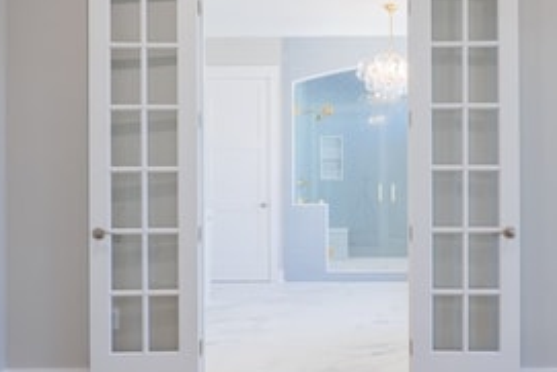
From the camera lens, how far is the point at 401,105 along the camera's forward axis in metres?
9.05

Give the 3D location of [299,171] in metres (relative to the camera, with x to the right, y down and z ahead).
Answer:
(0.29, -0.17, 8.62)

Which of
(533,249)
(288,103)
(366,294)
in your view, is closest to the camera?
(533,249)

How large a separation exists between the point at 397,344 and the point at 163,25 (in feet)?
8.50

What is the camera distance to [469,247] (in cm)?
355

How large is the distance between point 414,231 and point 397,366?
102 centimetres

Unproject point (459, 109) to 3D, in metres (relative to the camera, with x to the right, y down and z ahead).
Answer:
(0.96, -0.40, 3.54)

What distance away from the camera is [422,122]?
3.54 m

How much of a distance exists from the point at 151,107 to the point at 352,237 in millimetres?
5201

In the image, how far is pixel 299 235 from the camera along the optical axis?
8329 mm

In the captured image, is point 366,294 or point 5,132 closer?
point 5,132

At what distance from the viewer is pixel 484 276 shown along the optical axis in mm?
3534

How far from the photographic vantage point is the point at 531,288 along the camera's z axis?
11.4ft

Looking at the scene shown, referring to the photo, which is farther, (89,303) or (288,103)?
(288,103)

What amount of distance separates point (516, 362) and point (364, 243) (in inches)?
204

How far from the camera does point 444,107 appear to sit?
11.6 feet

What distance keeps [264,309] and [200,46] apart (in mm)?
3214

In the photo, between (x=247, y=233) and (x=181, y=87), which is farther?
(x=247, y=233)

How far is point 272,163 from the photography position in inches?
324

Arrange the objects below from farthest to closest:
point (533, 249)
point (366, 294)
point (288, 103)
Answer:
1. point (288, 103)
2. point (366, 294)
3. point (533, 249)

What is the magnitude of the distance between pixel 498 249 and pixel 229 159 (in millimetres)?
5193

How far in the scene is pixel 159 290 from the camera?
3.82m

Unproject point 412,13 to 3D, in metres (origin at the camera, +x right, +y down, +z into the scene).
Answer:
(0.71, -0.91, 3.57)
